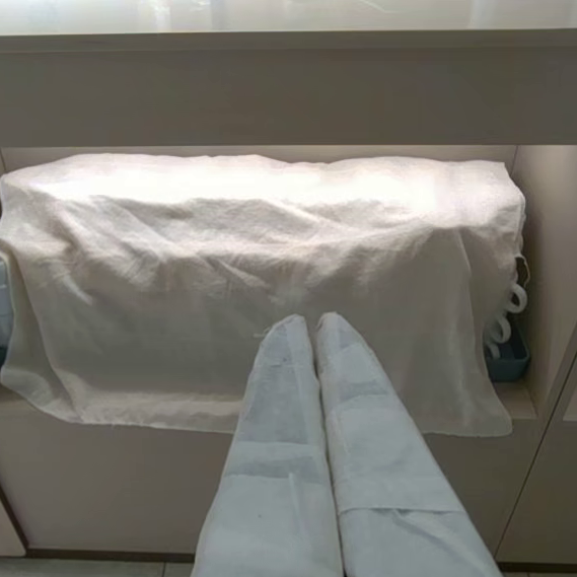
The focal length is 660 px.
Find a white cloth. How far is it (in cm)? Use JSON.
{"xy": [166, 251], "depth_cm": 90.5}
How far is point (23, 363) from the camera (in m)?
0.956
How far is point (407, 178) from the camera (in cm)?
94.7
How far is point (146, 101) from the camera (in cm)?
62.1
